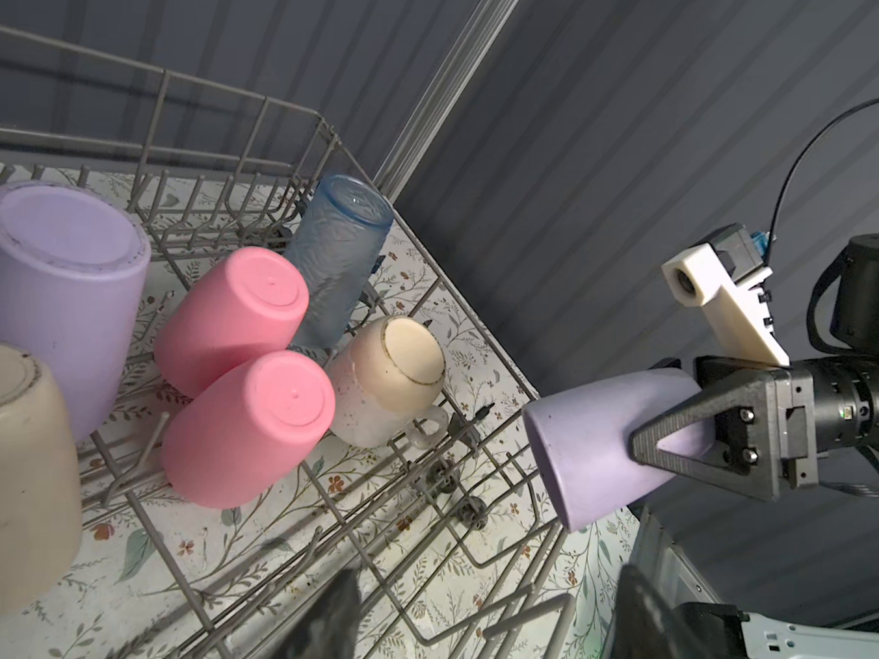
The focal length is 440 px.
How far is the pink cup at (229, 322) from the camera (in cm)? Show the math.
Actual size ~ 11.9 cm
Opposite edges: (162, 374), (297, 271)
Size in the image = sqrt((297 - 162)**2 + (374 - 271)**2) = 170 px
Depth = focal length * actual size / size in the image = 440 * 11.9 / 170 = 30.8 cm
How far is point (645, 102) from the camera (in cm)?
62.5
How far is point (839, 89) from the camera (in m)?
0.53
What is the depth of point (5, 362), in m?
0.19
